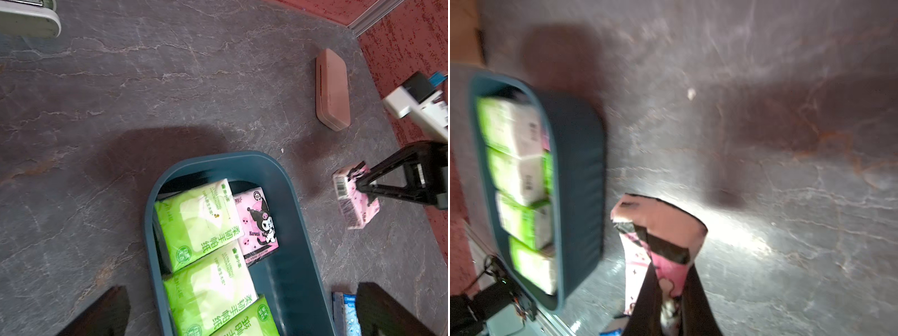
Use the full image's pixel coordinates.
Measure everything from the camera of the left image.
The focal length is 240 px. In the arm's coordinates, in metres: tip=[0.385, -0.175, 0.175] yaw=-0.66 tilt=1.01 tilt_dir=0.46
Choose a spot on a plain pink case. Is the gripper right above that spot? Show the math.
Plain pink case: at (331, 89)
Going straight down, the gripper lands at: (164, 284)
Gap right in the image ≈ 0.297 m
Gap up in the image ≈ 0.306 m
Image right, in the arm's axes = (cos(yaw), sin(yaw)) = (cos(-0.66), sin(-0.66)) = (0.790, -0.613)
Image up, in the arm's axes = (-sin(yaw), cos(yaw)) = (0.613, 0.790)
Move = gap right × image right + gap up × image up = 0.297 × (0.790, -0.613) + 0.306 × (0.613, 0.790) = (0.422, 0.060) m
Goal = tip + move = (0.385, -0.175) + (0.422, 0.060) = (0.807, -0.115) m
Distance to move = √(0.422² + 0.060²) = 0.426 m
Lined up (within 0.02 m)? 0.426 ≥ 0.02, so no
